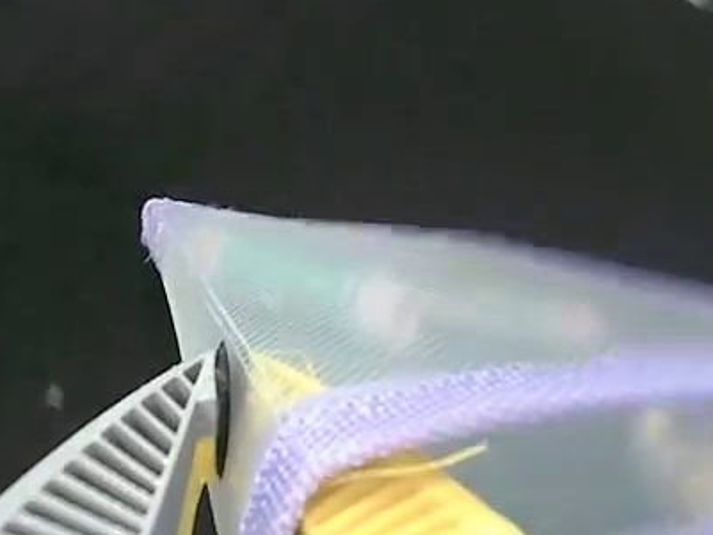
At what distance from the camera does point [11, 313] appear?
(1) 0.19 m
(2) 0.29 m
(2) 0.29 m
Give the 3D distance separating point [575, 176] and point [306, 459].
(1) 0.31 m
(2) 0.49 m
(1) 0.31 m
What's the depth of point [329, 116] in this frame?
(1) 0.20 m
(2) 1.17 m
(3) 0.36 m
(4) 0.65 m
(3) 0.36 m
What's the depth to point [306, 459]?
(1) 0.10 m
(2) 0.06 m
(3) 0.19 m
(1) 0.10 m
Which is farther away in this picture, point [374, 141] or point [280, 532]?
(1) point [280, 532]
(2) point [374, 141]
(2) point [374, 141]
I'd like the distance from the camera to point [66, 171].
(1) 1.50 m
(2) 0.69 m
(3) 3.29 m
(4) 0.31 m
(4) 0.31 m
